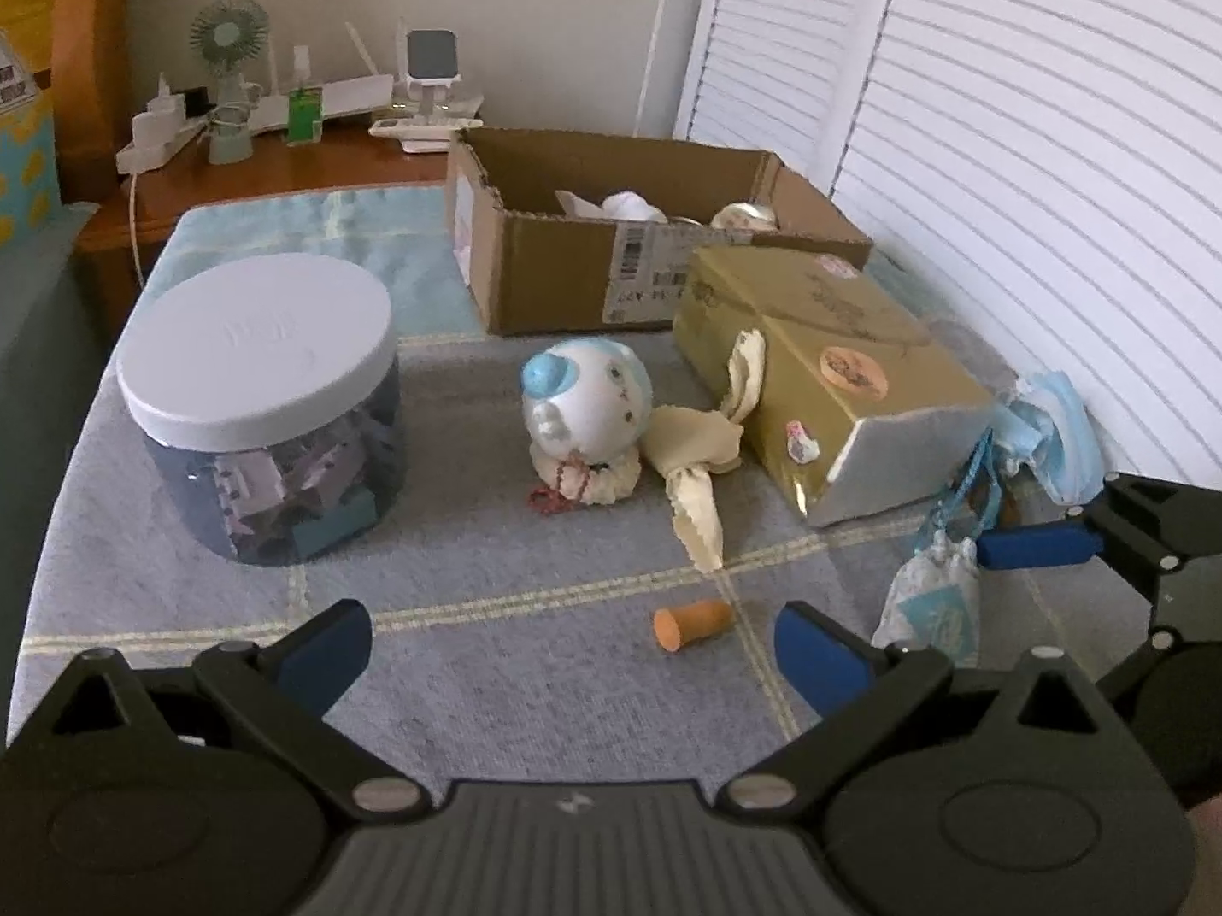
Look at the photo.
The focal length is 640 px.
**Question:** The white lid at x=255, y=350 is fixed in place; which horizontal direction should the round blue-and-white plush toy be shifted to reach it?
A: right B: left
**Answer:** B

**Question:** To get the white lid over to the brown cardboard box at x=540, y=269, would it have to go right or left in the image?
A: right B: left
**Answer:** A

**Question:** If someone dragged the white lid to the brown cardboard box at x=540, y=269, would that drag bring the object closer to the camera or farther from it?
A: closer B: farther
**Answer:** B

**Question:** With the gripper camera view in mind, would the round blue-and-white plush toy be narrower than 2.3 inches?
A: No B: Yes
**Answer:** B

